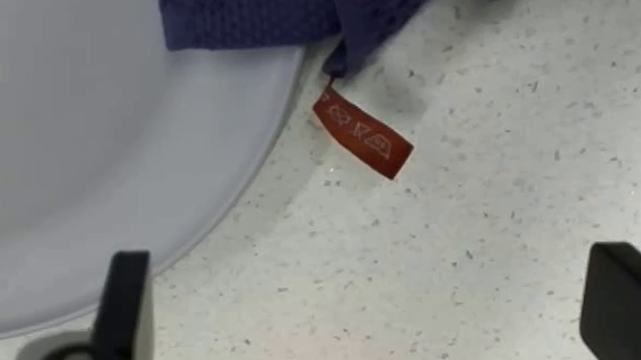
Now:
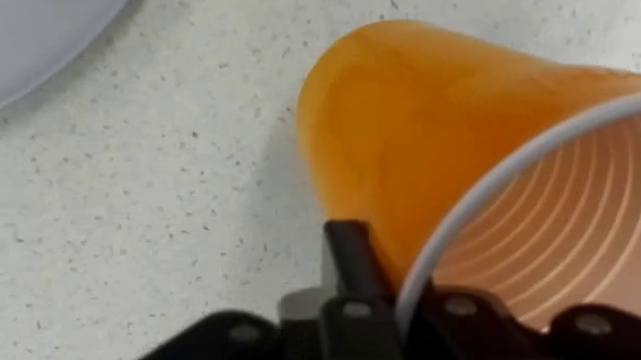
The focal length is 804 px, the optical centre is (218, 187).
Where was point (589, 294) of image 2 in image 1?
out of view
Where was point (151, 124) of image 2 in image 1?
[205, 330]
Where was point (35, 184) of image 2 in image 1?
out of view
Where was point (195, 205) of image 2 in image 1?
out of view
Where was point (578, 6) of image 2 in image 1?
out of view
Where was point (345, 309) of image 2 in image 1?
on the gripper
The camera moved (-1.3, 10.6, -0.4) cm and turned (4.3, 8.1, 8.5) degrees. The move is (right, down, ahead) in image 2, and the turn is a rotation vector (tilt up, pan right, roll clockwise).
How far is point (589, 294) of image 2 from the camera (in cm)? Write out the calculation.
In image 1: out of view, so can't triangulate
Depth by eye ≈ 19.4 cm
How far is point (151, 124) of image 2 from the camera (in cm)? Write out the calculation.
In image 1: (205, 330)
Lens distortion: small
With the camera's turn undone = (205, 330) rotated by (-4.3, -8.1, -8.5) degrees = (116, 404)
Shift in y = 404 - 124 = 280 px
Pixels from centre = 404 - 187 = 217 px
Depth = (focal length * move down - pixels from centre * move ahead) / shift = (804 * 10.6 - 217 * (-0.4)) / 280 = (8522.4 - (-86.8)) / 280 = 8609.2 / 280 = 30.7 cm
